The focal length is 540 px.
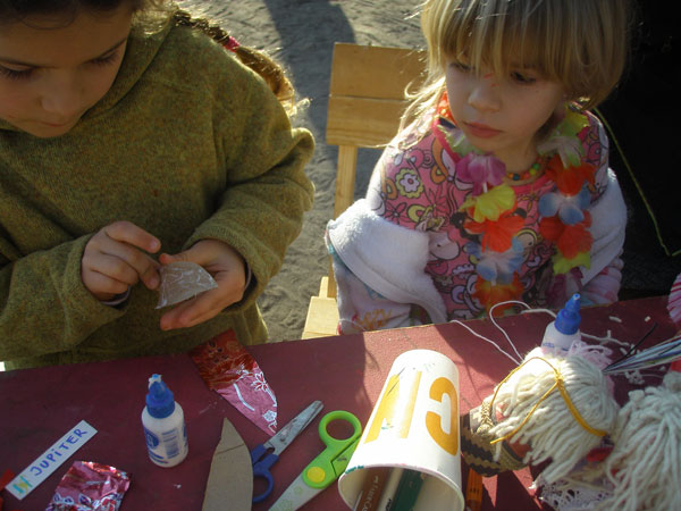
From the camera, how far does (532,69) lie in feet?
3.29

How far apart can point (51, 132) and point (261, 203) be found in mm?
380

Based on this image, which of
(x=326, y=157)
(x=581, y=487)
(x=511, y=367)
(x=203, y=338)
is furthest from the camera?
(x=326, y=157)

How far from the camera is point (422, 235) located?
3.93 feet

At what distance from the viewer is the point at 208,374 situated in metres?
0.89

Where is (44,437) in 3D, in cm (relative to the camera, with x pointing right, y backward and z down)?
(-43, -78, 26)

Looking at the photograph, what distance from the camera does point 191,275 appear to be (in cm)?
85

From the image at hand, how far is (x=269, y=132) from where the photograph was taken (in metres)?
1.10

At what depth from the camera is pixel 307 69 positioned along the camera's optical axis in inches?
137

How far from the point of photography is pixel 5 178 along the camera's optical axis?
0.95m

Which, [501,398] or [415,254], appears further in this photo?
[415,254]

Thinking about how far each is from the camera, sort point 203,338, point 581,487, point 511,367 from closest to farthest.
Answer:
point 581,487 < point 511,367 < point 203,338

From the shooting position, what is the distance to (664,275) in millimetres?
1798

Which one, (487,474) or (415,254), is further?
(415,254)

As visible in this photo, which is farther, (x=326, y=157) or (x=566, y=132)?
(x=326, y=157)

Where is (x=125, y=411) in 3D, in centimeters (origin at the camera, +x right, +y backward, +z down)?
(-33, -83, 24)

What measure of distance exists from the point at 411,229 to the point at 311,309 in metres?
0.56

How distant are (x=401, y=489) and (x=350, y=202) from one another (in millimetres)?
1010

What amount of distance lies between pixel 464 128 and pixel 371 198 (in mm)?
257

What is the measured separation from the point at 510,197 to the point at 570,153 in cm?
18

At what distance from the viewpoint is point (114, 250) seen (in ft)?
2.72

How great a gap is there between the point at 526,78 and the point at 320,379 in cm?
68

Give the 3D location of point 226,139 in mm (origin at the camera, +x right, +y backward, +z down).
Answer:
(-228, -1081, -232)
